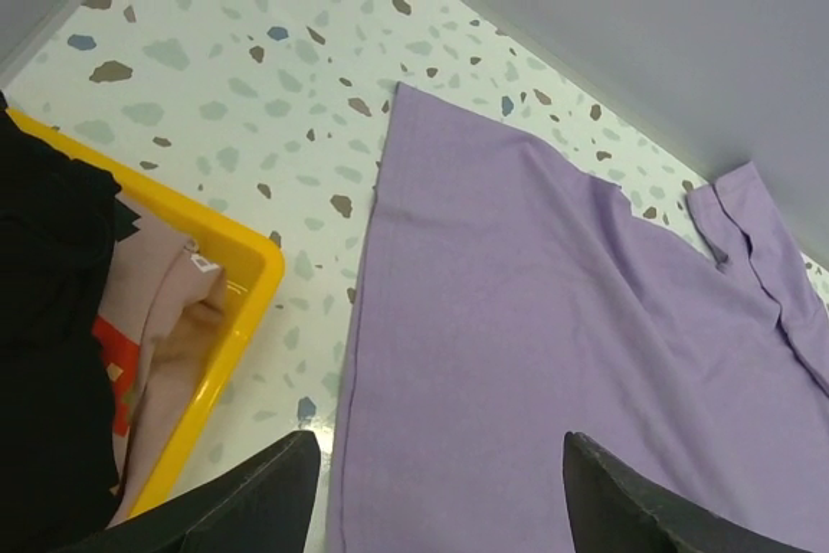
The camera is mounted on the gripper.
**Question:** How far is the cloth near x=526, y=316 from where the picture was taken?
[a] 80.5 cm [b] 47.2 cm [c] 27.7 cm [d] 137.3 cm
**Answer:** [b] 47.2 cm

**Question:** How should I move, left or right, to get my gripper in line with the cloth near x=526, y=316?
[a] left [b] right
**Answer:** [b] right

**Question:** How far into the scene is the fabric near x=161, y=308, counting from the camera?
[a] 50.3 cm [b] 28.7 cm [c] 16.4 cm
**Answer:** [b] 28.7 cm

